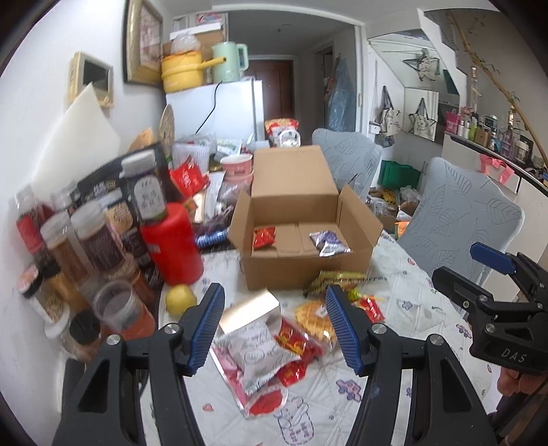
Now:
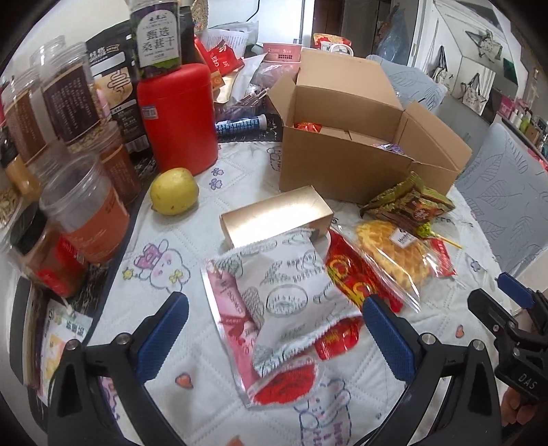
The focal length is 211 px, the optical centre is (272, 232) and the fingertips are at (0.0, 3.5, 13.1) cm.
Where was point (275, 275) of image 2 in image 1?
[246, 345]
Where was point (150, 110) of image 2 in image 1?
[154, 247]
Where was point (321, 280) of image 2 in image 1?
[270, 344]
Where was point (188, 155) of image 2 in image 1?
[183, 272]
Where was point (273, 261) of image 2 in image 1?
[245, 338]
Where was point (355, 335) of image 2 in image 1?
[303, 371]
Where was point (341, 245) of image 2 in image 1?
[286, 322]
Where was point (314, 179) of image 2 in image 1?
[269, 281]
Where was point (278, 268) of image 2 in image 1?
[247, 341]
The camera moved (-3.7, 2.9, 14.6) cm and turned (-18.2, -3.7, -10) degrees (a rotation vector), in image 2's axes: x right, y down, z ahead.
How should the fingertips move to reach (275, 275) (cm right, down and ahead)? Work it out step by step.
Match in image 1: (246, 345)
Lens distortion: too large to triangulate
Depth by eye ≈ 13.8 cm
Right of the camera = (x - centre x) × depth / focal length = (275 - 272) × 13.8 / 211 = 0.2 cm
Down from the camera = (y - centre y) × depth / focal length = (275 - 232) × 13.8 / 211 = 2.8 cm
From the fingertips = (right, down, depth) - fingertips = (0.2, 2.8, 13.8) - (0.0, 3.5, 13.1) = (0.2, -0.7, 0.7) cm
Between the fingers? maybe
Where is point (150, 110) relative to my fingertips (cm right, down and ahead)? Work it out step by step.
Match in image 1: (154, 247)
Lens distortion: too large to triangulate
Depth by eye ≈ 18.8 cm
Right of the camera ≈ -14.5 cm
Down from the camera ≈ -14.4 cm
From the fingertips = (right, down, depth) - fingertips = (-14.5, -14.4, 18.8) - (0.0, 3.5, 13.1) = (-14.5, -17.9, 5.7) cm
Between the fingers? no
